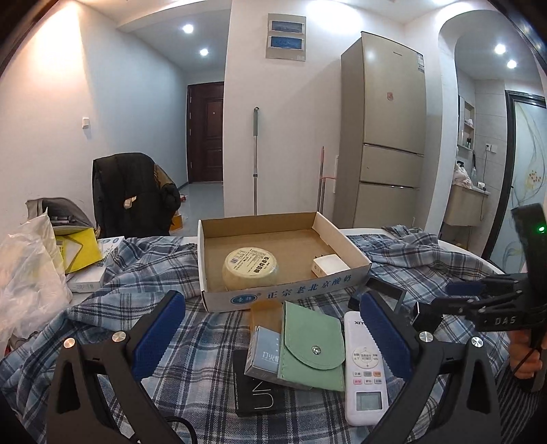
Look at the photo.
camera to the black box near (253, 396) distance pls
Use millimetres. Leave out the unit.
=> 132
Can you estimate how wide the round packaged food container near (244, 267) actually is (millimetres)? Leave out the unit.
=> 67
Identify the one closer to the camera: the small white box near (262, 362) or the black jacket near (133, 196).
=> small white box
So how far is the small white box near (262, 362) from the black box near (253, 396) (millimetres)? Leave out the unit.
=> 34
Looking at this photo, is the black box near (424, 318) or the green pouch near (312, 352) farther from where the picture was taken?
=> black box
